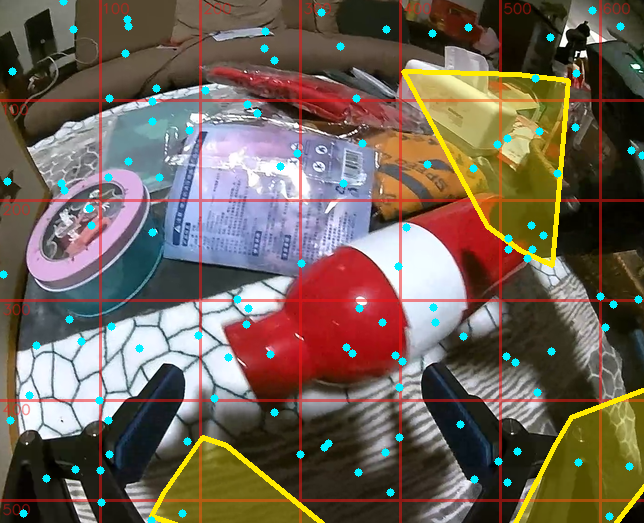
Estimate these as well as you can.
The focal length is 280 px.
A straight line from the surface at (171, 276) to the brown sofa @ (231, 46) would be 89.9 cm long.
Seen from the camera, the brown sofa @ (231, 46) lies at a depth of 69.5 cm.
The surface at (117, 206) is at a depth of 15.2 cm.
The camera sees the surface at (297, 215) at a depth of 18.9 cm.
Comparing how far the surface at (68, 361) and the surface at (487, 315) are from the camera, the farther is the surface at (487, 315).
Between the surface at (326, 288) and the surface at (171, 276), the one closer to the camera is the surface at (326, 288).
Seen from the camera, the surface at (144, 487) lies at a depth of 9.5 cm.
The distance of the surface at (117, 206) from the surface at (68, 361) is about 11.3 cm.
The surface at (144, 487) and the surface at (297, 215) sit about 19.5 cm from each other.
